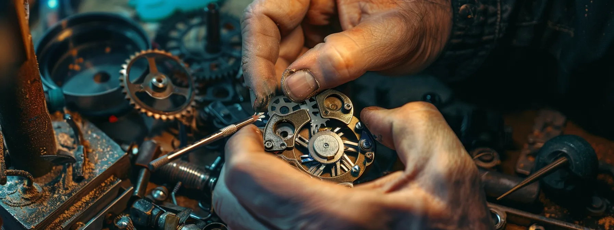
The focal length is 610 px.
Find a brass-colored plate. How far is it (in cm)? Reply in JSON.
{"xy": [288, 117], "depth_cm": 28.7}
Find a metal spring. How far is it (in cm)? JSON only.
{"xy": [185, 175], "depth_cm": 32.0}
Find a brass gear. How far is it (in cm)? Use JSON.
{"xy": [159, 85], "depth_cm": 34.3}
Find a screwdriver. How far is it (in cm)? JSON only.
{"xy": [204, 141], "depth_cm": 29.4}
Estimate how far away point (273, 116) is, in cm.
28.9
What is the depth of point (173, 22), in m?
0.424
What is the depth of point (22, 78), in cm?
24.9
